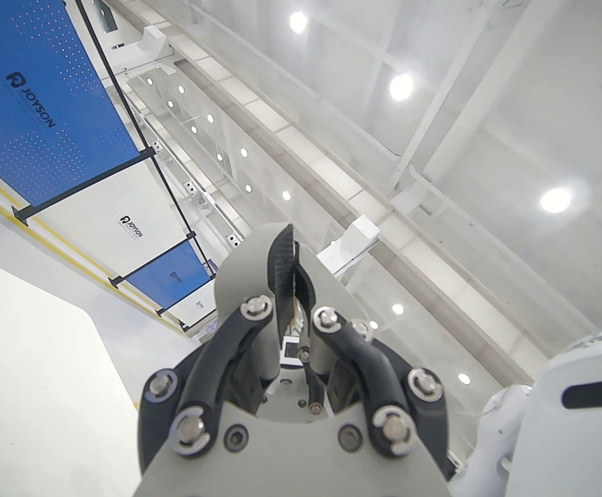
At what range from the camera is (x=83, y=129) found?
184.4 cm

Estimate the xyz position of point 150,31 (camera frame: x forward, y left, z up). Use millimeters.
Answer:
(6315, 3723, 5367)

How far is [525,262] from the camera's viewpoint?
11.419 feet

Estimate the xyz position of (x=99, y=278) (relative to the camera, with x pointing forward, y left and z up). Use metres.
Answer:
(2.810, 2.157, -0.315)

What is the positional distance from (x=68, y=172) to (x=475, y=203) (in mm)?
4489

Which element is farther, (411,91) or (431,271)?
(431,271)

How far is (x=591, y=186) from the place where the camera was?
253.3 cm

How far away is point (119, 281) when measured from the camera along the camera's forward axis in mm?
3213

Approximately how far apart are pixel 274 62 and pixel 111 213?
14.207ft

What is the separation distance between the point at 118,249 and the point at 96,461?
304.5 centimetres

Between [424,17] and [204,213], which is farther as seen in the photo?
[204,213]

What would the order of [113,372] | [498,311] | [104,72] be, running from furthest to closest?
[498,311], [104,72], [113,372]

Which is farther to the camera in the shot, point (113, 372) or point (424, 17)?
point (424, 17)

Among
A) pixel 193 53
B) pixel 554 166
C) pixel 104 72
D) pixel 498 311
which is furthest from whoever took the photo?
pixel 193 53

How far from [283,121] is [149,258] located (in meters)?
3.856

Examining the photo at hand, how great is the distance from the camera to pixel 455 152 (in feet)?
11.050

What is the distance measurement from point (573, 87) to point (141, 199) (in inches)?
167.27

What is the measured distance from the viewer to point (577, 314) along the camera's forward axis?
327.7 cm

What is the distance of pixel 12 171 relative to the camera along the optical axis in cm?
169.5

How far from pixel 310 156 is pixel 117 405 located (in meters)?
5.082

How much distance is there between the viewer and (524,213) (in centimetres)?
318.4

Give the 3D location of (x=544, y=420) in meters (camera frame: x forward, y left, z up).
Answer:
(0.243, -0.241, -0.170)

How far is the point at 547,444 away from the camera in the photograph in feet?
0.738
